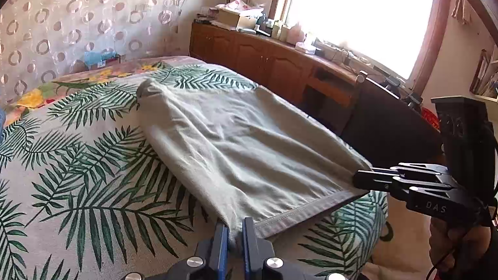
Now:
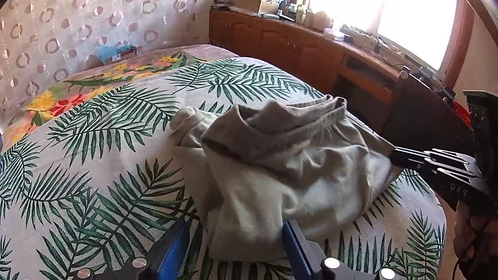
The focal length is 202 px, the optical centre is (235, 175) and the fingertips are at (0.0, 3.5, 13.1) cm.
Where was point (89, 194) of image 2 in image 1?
[79, 145]
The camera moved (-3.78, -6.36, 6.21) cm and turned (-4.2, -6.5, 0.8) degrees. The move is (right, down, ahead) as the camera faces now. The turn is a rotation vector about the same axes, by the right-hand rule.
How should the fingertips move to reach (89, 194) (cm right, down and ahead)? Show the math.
Same point in image 1: (79, 145)
Lens distortion: too large to triangulate
Depth ≈ 13.8 cm
Right of the camera ≈ -12.4 cm
Down from the camera ≈ 1.6 cm
From the fingertips = (right, down, depth) − fingertips = (-12.4, 1.6, 13.8) − (0.0, 3.5, 13.1) = (-12.4, -1.9, 0.7) cm
Between the fingers? no
